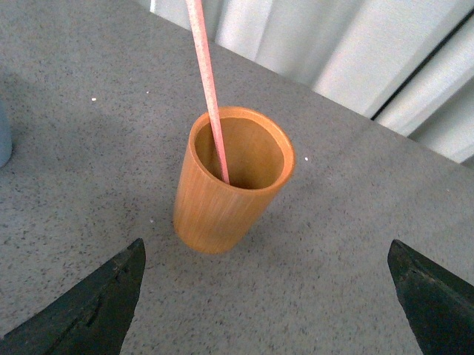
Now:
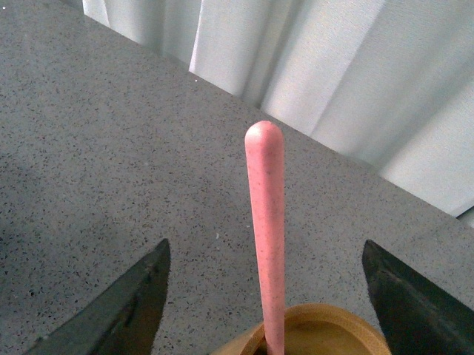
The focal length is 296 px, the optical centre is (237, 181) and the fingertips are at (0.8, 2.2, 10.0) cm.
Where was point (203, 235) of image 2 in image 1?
[174, 126]
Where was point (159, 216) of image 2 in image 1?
[141, 114]
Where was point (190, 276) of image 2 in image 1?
[168, 150]
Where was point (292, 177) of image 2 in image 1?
[240, 90]
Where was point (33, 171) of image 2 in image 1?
[38, 84]
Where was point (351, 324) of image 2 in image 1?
[260, 118]
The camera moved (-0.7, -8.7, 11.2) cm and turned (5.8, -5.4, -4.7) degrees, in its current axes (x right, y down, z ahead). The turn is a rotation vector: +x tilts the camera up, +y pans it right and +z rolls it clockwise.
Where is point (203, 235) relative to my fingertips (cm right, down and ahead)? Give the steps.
In image 1: (174, 126)
Lens distortion: small
Corrected for the turn = (174, 126) rotated by (-5.8, 5.4, 4.7) degrees = (207, 153)
Shift in y = 153 − 235 = -82 px
Pixels from centre = 153 − 181 = -28 px
Depth = (focal length × move down − pixels from centre × move ahead) ÷ shift = (296 × (-8.7) − (-28) × 11.2) ÷ (-82) = (-2575.2 − (-313.6)) ÷ (-82) = -2261.6 ÷ (-82) = 27.6 cm
Right of the camera = (x − centre x) × depth ÷ focal length = (203 − 237) × 27.6 ÷ 296 = -3.2 cm
Down from the camera = (y − centre y) × depth ÷ focal length = (235 − 181) × 27.6 ÷ 296 = 5.0 cm
Offset = (right, down, depth) − fingertips = (-3.2, 5.0, 27.6) − (0.8, 2.2, 10.0) = (-4.0, 2.8, 17.6) cm
If I closed now, would that point be between the fingertips? no
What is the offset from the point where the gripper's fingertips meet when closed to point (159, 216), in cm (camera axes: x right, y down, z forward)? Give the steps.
In image 1: (141, 114)
Lens distortion: small
Corrected for the turn = (141, 114) rotated by (-5.8, 5.4, 4.7) degrees = (177, 140)
Shift in y = 140 − 216 = -76 px
Pixels from centre = 140 − 181 = -41 px
Depth = (focal length × move down − pixels from centre × move ahead) ÷ shift = (296 × (-8.7) − (-41) × 11.2) ÷ (-76) = (-2575.2 − (-459.2)) ÷ (-76) = -2116 ÷ (-76) = 27.8 cm
Right of the camera = (x − centre x) × depth ÷ focal length = (159 − 237) × 27.8 ÷ 296 = -7.3 cm
Down from the camera = (y − centre y) × depth ÷ focal length = (216 − 181) × 27.8 ÷ 296 = 3.3 cm
Offset = (right, down, depth) − fingertips = (-7.3, 3.3, 27.8) − (0.8, 2.2, 10.0) = (-8.1, 1.1, 17.8) cm
If I closed now, would that point be between the fingertips? no
